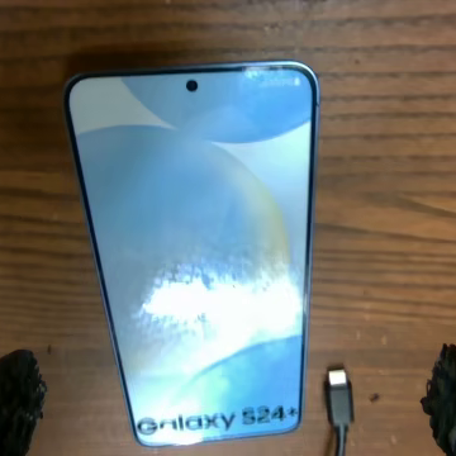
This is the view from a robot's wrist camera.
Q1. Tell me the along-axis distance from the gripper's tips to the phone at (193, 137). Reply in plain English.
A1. Roughly 2 inches ahead of the tips.

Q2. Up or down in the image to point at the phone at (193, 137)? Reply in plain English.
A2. In the picture, up.

